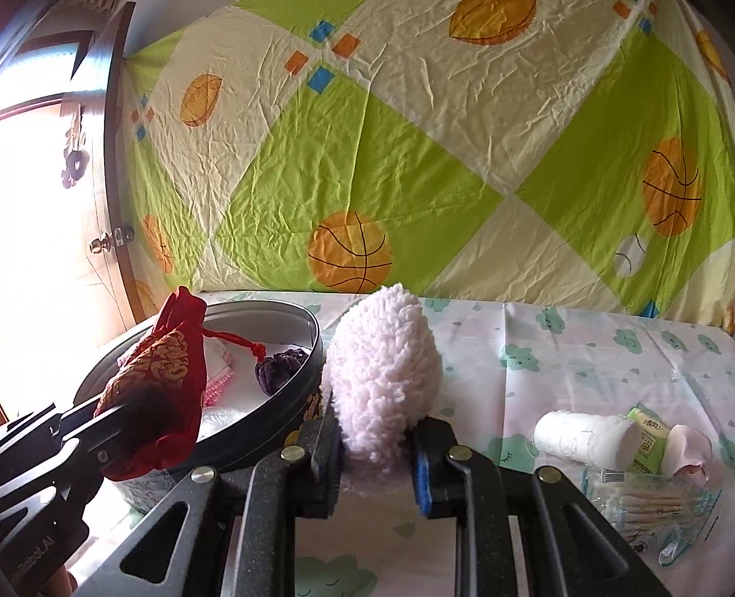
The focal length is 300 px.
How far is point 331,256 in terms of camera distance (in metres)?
0.49

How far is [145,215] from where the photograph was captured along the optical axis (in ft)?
2.05

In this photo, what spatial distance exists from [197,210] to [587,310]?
755 millimetres

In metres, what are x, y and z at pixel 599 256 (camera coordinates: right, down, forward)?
(0.346, -0.069, 0.346)

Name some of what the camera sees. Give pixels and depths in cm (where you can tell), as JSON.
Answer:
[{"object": "rolled white towel", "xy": [583, 439], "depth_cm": 12.8}, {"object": "cloud-print cloth", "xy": [589, 352], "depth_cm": 27.6}, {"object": "green tissue pack", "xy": [648, 439]}]

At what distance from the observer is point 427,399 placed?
0.09 m

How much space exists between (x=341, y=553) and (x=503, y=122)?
1.542 ft

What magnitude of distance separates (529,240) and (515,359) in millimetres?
197

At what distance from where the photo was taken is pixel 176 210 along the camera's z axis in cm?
57.3

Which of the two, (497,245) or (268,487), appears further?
(497,245)

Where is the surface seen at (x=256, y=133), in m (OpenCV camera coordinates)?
(-0.193, -0.291, 0.440)

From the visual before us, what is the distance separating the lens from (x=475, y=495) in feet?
0.18

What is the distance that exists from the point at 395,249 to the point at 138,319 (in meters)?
0.82

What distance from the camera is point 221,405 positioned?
0.25 m

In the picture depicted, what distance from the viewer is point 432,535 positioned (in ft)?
0.42

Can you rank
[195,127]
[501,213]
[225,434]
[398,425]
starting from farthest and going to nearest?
[195,127] → [501,213] → [225,434] → [398,425]

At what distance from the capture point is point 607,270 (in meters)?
0.34

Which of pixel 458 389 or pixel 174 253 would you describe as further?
pixel 174 253
